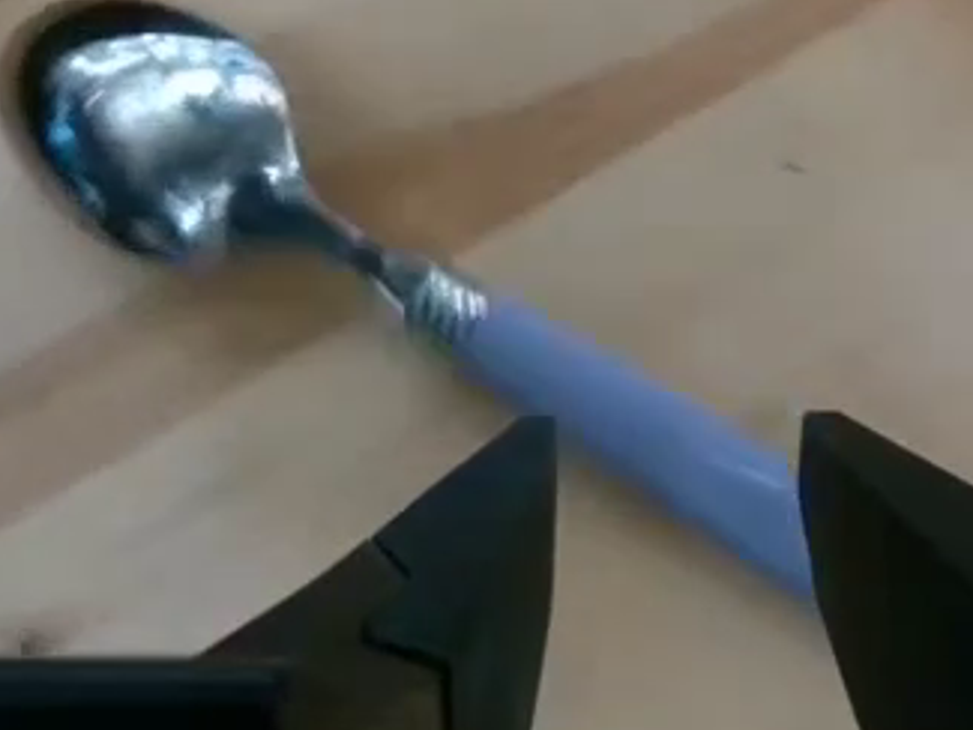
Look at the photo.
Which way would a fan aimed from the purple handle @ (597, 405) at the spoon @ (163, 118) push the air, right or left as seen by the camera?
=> Left.
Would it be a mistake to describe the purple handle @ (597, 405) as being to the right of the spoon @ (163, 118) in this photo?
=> No.
